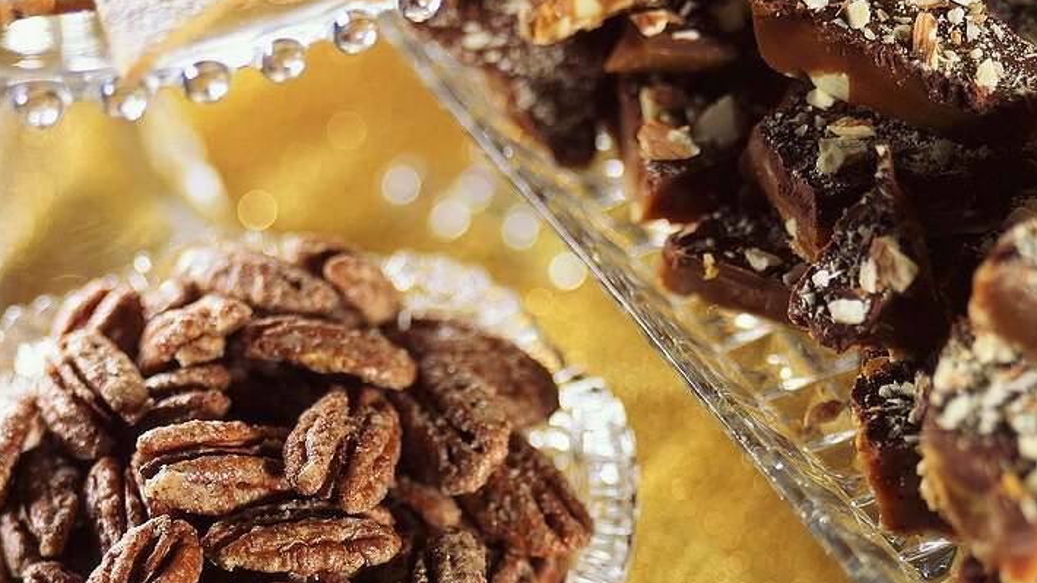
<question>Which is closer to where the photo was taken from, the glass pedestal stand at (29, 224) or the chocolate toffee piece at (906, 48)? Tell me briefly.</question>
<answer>The chocolate toffee piece, I think.</answer>
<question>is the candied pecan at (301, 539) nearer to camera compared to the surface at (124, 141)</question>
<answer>yes</answer>
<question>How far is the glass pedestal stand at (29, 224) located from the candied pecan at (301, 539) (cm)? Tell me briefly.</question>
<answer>I get 17.0 centimetres.</answer>
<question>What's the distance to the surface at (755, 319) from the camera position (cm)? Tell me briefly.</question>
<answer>Around 44.5 centimetres.</answer>
